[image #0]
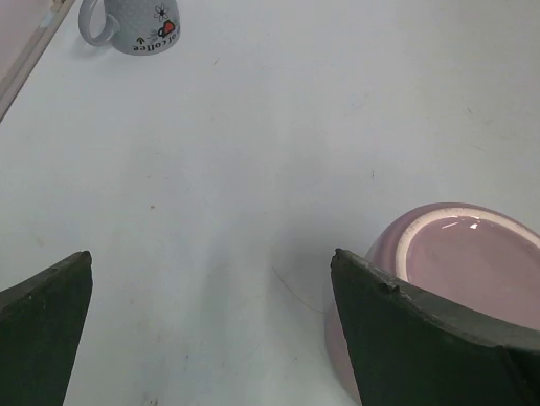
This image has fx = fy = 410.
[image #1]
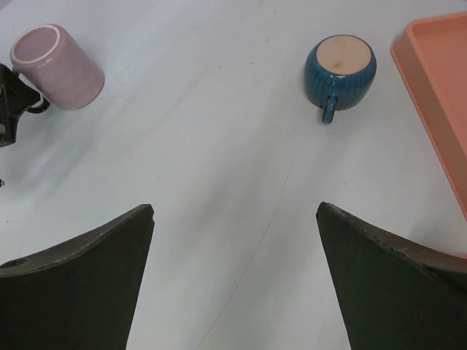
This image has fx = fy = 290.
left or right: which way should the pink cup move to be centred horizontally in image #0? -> left
